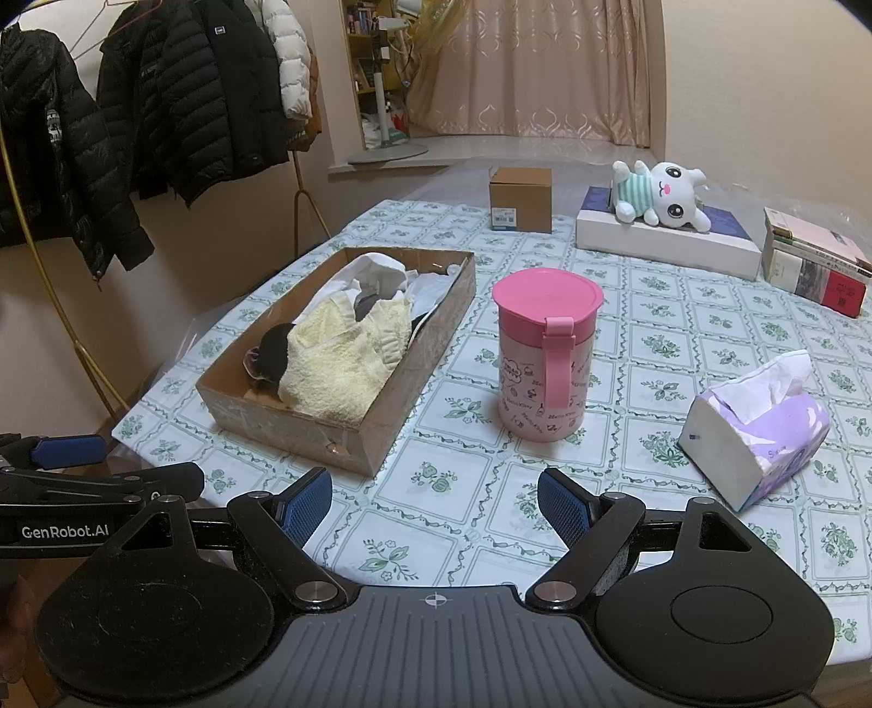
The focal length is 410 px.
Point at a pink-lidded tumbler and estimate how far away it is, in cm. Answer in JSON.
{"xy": [545, 360], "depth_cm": 30.0}
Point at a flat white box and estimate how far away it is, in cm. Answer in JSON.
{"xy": [665, 245], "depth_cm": 60.2}
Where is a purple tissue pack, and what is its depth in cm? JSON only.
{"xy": [758, 431], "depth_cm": 24.6}
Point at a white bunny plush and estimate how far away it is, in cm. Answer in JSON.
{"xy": [662, 194], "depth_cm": 56.8}
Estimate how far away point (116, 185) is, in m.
0.677
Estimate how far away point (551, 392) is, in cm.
30.8
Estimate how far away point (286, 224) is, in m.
1.732
